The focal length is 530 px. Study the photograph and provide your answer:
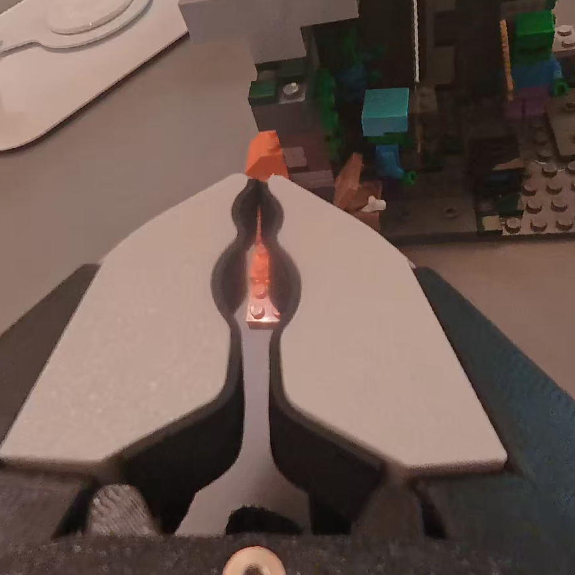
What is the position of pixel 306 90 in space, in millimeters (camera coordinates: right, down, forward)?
(5, -59, 148)

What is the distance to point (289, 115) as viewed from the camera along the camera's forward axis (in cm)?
15.4

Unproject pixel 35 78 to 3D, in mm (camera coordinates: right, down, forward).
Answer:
(-157, -131, 303)

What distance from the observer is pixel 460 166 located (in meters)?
0.204

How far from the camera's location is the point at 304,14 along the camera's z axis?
135mm

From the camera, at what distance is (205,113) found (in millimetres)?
259

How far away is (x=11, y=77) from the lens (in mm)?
310

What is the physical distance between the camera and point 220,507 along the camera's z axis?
0.536 ft

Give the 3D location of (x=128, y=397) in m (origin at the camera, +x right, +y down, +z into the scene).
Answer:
(-0.022, 0.014, 0.072)

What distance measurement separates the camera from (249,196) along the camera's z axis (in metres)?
0.116

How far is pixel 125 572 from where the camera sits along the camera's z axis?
5.3 centimetres

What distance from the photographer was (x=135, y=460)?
66 mm
